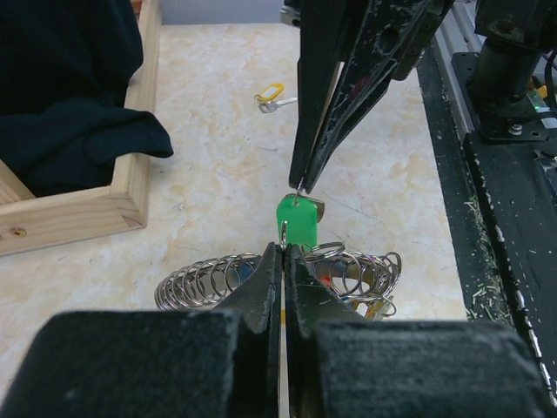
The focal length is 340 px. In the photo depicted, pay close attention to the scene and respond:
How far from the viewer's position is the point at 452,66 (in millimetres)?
480

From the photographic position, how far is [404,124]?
0.412 meters

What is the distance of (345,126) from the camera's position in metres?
0.183

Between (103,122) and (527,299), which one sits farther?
(103,122)

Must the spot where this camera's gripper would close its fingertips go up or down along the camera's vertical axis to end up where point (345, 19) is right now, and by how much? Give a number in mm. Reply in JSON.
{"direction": "up", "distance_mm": 92}

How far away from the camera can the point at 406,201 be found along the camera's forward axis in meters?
0.336

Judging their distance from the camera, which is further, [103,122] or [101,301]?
[103,122]

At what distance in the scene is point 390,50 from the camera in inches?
5.12

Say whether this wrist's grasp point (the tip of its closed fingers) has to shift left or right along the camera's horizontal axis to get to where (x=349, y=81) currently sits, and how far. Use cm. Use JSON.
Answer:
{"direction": "right", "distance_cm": 2.6}

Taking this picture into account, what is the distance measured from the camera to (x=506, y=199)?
1.066ft

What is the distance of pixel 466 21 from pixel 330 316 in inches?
25.95

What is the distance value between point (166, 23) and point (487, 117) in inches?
25.14

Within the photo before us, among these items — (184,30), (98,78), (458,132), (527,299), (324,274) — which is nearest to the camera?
(324,274)

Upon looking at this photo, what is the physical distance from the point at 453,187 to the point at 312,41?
28.9cm

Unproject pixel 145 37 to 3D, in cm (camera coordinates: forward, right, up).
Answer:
(51.2, -20.9, 26.2)

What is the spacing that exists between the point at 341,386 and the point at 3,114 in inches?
18.04

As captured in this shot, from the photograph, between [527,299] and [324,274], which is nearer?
[324,274]

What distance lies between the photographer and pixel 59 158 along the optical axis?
324mm

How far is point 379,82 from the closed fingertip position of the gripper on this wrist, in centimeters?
9.8

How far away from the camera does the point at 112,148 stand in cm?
32.8

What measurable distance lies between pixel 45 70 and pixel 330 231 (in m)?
0.330

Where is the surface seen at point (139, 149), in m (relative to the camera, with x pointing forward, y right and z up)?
(0.336, -0.142, 0.060)

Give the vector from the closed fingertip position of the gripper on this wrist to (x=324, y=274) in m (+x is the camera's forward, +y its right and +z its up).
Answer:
(0.004, 0.018, -0.010)

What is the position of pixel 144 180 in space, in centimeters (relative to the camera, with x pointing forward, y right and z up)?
(35.3, -14.5, 3.0)

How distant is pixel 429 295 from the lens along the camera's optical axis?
0.273 metres

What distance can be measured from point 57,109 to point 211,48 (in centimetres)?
31.2

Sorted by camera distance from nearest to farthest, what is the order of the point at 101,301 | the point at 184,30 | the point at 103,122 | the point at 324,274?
the point at 324,274, the point at 101,301, the point at 103,122, the point at 184,30
